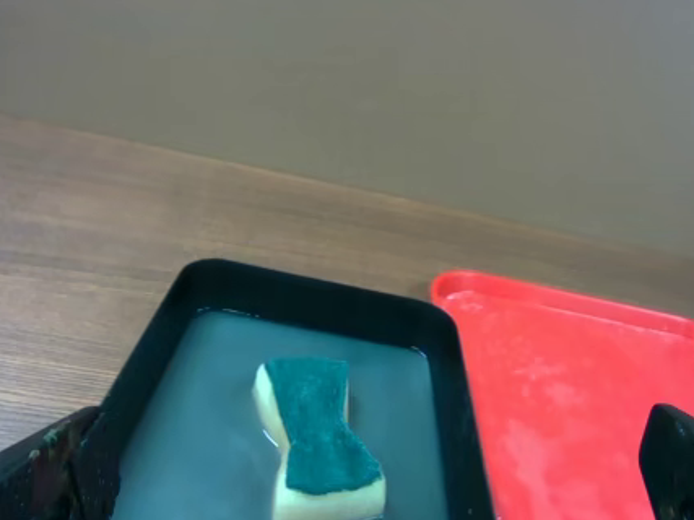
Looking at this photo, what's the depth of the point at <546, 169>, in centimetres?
61.0cm
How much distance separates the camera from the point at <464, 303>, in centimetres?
46.0cm
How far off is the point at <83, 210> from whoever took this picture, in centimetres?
46.7cm
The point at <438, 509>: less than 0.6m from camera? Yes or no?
Yes
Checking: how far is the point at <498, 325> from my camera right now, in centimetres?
43.8cm
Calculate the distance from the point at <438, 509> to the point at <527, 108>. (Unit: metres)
0.448m
